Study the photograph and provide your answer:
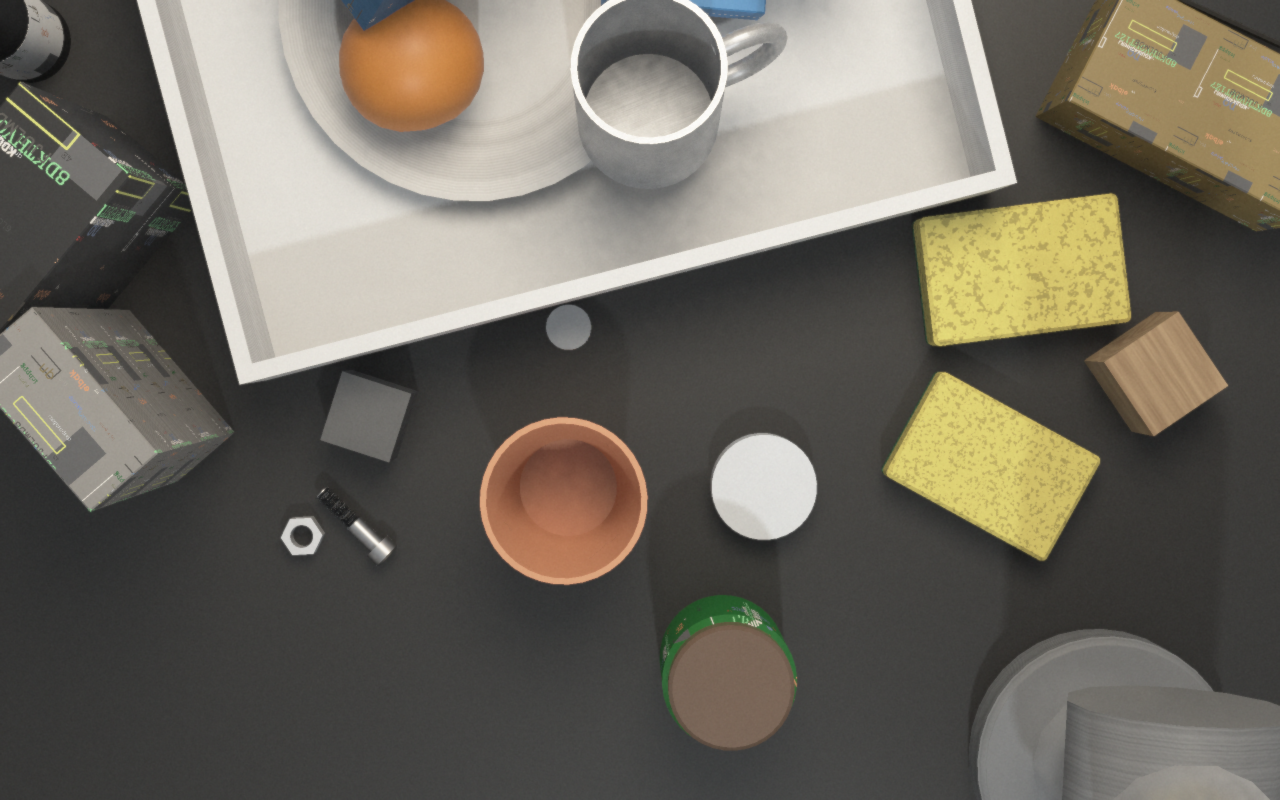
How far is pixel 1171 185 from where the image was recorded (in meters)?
1.089

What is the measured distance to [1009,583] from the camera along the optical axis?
110.2cm

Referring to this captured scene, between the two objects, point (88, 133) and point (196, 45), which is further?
point (196, 45)

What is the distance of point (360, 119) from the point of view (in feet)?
3.524

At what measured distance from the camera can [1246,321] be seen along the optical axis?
1.098 m

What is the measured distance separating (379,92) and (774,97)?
21.3 cm

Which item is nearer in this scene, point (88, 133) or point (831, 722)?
point (88, 133)

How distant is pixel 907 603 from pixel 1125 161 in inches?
10.35

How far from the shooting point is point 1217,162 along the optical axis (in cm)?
101.3

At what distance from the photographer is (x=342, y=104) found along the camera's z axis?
3.520 ft

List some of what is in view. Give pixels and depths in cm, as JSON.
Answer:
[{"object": "block", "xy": [1156, 373], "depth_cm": 105.2}, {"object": "cap", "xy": [763, 486], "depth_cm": 107.9}]

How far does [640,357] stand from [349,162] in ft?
0.611

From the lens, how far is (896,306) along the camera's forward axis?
109.6cm

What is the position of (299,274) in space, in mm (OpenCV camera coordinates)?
(-181, -67, 1090)

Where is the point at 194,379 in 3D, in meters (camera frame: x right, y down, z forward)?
(-0.238, -0.011, 1.095)

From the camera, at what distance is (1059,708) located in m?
1.069

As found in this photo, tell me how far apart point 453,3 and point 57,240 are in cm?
26.1
